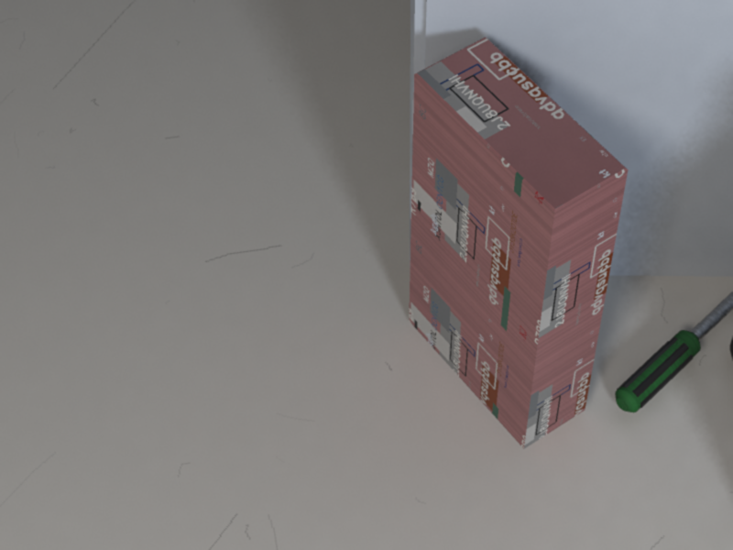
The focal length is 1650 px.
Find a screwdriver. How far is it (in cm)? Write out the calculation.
Position in the image: (668, 361)
Edges: (668, 341), (688, 362)
Size in pixels = √((688 - 668)² + (362 - 341)²) = 29 px
Real size ≈ 1.4 cm
Depth = focal length · real size / size in pixels = 1650 · 1.4 / 29 = 79.7 cm
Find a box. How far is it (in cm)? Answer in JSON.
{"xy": [509, 237], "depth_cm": 67.6}
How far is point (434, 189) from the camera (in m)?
0.715
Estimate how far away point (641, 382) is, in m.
0.776
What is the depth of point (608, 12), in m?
0.690
